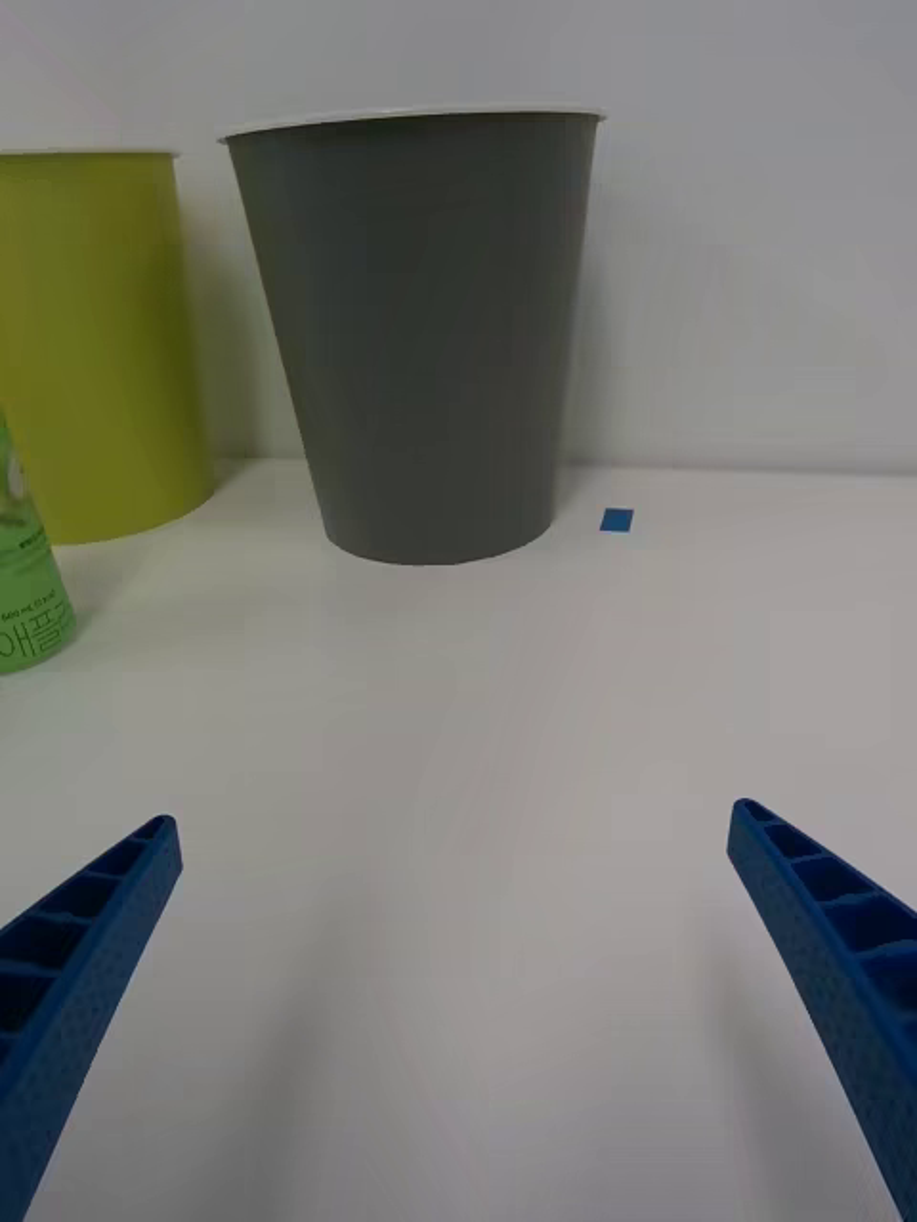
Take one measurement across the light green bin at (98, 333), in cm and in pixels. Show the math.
Real size ≈ 22.7 cm
Edge pixels: (69, 154), (119, 534)
Apparent size = √((119 - 69)² + (534 - 154)²) = 383 px
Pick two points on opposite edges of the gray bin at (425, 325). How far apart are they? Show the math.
Real size ≈ 23.1 cm
Edge pixels: (411, 112), (426, 564)
Apparent size = √((426 - 411)² + (564 - 112)²) = 452 px
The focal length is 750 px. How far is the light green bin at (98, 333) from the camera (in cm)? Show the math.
Depth = focal length × real size / apparent size = 750 × 22.7 / 383 = 44.5 cm
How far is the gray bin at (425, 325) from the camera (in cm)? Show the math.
Depth = focal length × real size / apparent size = 750 × 23.1 / 452 = 38.3 cm
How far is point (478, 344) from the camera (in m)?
0.389
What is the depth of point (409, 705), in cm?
33.7
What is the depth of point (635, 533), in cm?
48.2
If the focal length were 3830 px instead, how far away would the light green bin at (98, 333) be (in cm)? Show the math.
Depth = focal length × real size / apparent size = 3830 × 22.7 / 383 = 227.0 cm
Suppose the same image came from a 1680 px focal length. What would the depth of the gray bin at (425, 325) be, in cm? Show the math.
Depth = focal length × real size / apparent size = 1680 × 23.1 / 452 = 85.9 cm
